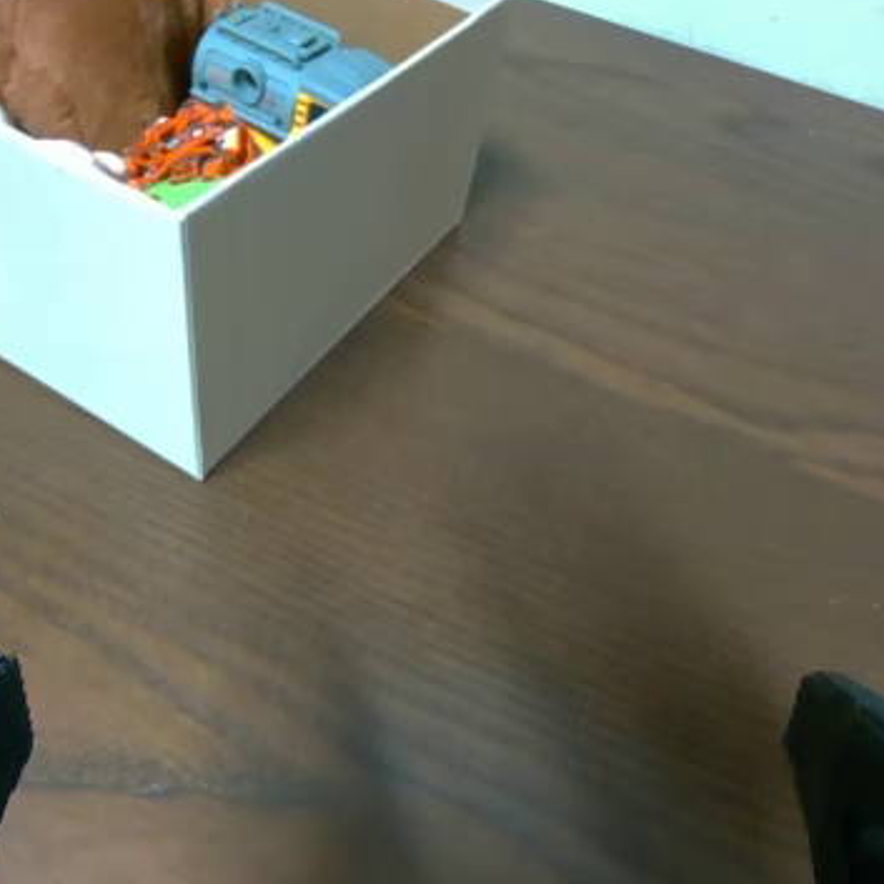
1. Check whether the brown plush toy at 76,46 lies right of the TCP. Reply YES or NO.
NO
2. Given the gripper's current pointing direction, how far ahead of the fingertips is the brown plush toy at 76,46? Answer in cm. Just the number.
24.7
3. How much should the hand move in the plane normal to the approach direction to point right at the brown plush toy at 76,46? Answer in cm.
left by 11.8, up by 7.6
